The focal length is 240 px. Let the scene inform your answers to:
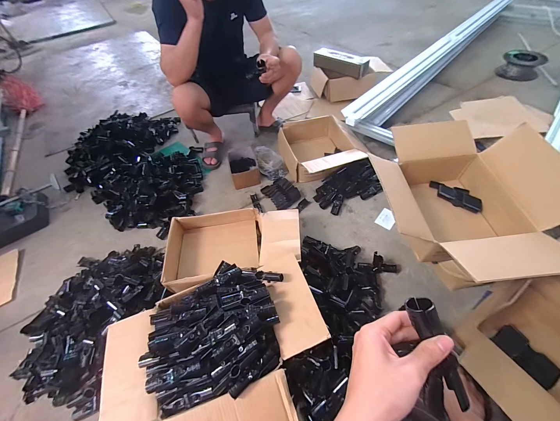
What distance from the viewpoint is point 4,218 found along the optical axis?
42.50 inches

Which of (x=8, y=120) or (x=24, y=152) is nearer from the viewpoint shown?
(x=24, y=152)

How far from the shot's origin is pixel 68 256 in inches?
40.29

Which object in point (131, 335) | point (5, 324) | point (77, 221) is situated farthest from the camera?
point (77, 221)

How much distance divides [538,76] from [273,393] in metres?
2.234

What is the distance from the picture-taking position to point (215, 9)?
1.037 meters

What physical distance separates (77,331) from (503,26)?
3.042 m

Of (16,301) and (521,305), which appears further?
(16,301)

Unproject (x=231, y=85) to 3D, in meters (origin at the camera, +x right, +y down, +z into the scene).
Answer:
(-0.267, -0.688, 1.304)

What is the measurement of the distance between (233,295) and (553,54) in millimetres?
2864

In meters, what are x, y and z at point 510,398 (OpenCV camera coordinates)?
(0.469, 0.381, 0.483)

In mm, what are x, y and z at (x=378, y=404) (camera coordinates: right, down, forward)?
(99, 196, 240)

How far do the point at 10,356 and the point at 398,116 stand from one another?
1.990 meters

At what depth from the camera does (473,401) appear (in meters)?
0.529

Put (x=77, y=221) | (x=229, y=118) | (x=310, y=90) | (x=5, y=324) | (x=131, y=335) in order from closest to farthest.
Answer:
(x=131, y=335) < (x=5, y=324) < (x=77, y=221) < (x=229, y=118) < (x=310, y=90)

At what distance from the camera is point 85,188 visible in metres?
1.246

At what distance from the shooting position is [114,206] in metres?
1.095

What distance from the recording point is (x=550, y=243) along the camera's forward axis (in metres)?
0.595

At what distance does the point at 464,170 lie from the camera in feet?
2.762

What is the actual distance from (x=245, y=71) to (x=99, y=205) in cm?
102.3

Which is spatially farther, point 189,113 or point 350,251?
point 189,113

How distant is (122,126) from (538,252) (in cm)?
179.9

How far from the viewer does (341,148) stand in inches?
51.65
